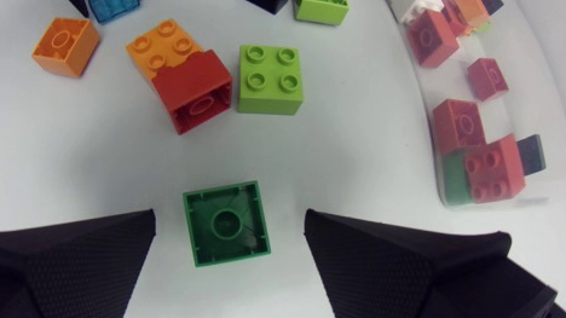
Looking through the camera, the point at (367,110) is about six inches away.
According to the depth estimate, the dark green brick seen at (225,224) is four inches from the camera.
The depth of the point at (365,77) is seven inches.
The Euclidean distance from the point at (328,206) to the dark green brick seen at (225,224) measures two inches.
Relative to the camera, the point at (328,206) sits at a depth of six inches.
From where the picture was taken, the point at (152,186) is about five inches away.
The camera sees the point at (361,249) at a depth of three inches.
